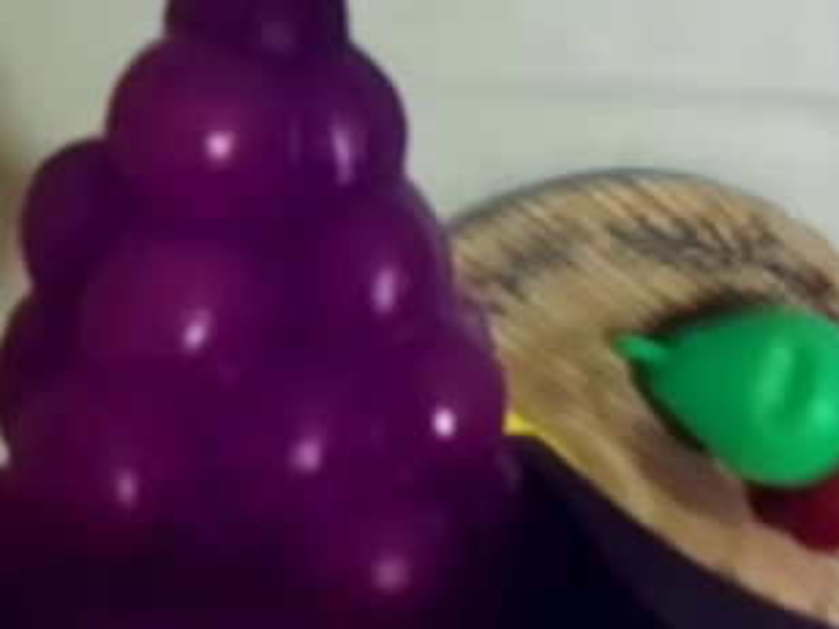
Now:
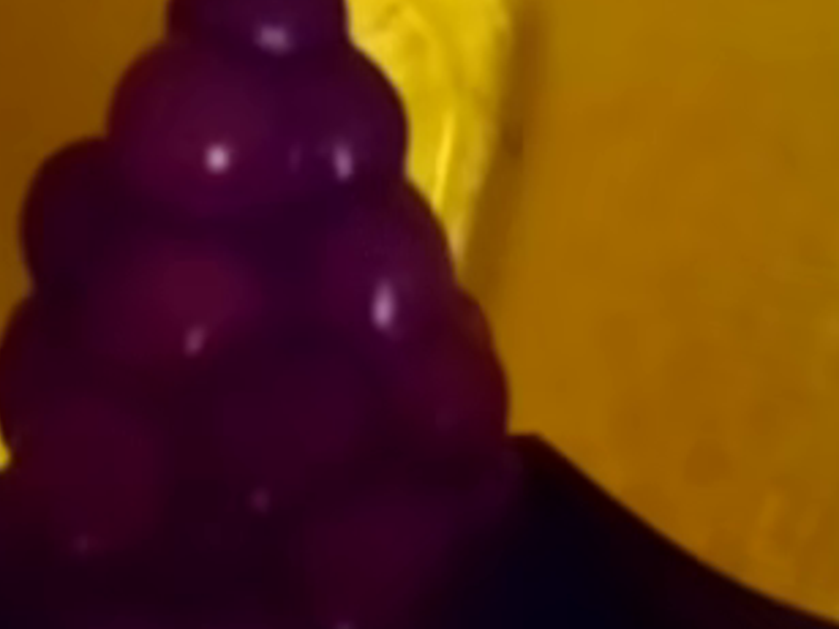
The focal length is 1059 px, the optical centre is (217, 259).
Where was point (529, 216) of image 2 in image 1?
out of view
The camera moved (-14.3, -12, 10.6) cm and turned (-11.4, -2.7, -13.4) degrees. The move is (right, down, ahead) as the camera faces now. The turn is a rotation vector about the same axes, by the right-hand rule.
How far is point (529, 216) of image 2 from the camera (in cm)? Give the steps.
In image 1: out of view, so can't triangulate
Depth by eye ≈ 21.8 cm
